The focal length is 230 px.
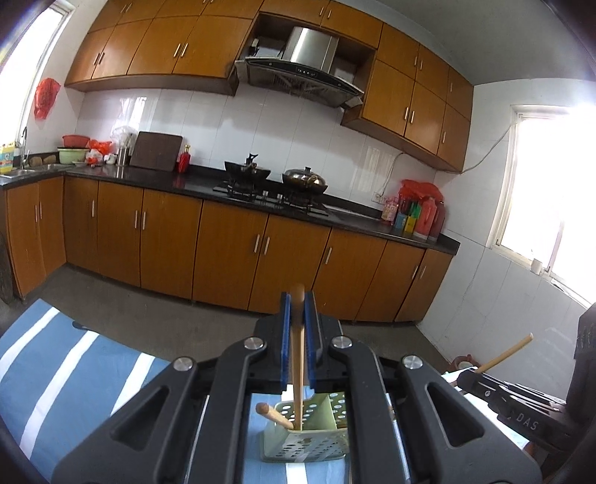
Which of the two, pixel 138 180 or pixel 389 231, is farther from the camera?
pixel 389 231

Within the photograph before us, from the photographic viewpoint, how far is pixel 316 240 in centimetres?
135.8

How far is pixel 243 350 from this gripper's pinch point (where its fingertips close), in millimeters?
63

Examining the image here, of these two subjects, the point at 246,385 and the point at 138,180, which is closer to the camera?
the point at 246,385

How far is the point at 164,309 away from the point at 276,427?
1.375 m

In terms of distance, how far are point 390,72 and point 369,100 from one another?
34.3cm

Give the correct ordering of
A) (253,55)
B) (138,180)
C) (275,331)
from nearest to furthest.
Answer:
(275,331), (138,180), (253,55)

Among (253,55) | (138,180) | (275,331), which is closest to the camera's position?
(275,331)

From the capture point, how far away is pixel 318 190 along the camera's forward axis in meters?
1.477

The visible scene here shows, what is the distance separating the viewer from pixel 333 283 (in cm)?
148.2

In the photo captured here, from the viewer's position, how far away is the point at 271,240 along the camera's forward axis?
1310 millimetres

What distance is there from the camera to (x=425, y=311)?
5.816ft

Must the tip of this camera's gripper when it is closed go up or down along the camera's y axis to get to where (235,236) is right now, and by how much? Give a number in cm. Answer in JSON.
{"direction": "up", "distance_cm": 7.3}

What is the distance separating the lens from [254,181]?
1406mm

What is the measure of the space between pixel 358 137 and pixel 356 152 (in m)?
0.132

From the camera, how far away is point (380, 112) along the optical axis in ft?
4.405

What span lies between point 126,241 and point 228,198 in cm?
74.1

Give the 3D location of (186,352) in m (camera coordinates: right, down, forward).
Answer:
(-0.595, 0.585, 1.023)

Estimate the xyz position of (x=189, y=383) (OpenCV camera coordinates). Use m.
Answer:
(-0.032, 0.042, 0.054)

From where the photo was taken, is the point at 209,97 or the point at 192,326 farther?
the point at 209,97

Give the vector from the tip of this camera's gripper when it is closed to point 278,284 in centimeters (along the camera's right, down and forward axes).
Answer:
(-12.1, 22.6, 128.7)

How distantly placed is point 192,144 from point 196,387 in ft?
6.114

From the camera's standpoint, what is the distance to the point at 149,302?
125.4cm

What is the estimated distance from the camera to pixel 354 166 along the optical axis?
71.43 inches

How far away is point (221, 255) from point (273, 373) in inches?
51.19

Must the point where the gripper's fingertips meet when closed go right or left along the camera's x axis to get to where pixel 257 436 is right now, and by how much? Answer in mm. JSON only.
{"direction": "left", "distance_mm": 58}

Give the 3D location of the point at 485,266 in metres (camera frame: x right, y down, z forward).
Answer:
(1.415, 0.173, 1.282)
